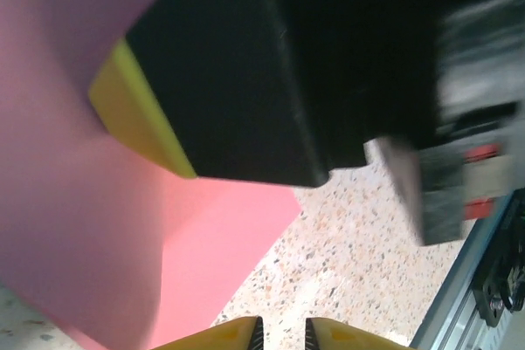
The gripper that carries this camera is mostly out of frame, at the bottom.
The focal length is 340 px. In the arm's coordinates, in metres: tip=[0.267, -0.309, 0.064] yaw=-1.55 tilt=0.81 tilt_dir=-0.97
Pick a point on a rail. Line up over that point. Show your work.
Rail: pixel (476, 262)
Where the gripper would land: (197, 290)
Gap right in the picture ≈ 0.284 m
Gap up in the picture ≈ -0.031 m (as if seen from straight overhead; perspective puts the point's pixel above the landing spot)
Picture right, in the arm's axes = (cos(yaw), sin(yaw)) = (cos(-1.55), sin(-1.55)) = (0.021, -1.000)
Picture up, in the arm's axes = (-sin(yaw), cos(yaw)) = (1.000, 0.021)
Move = gap right × picture right + gap up × picture up = 0.284 × (0.021, -1.000) + (-0.031) × (1.000, 0.021) = (-0.025, -0.285) m
Goal = tip + move = (0.267, -0.309) + (-0.025, -0.285) = (0.242, -0.594) m
Length of the move = √((-0.025)² + (-0.285)²) = 0.286 m
Lined up before moving (within 0.02 m)? 0.286 ≥ 0.02, so no
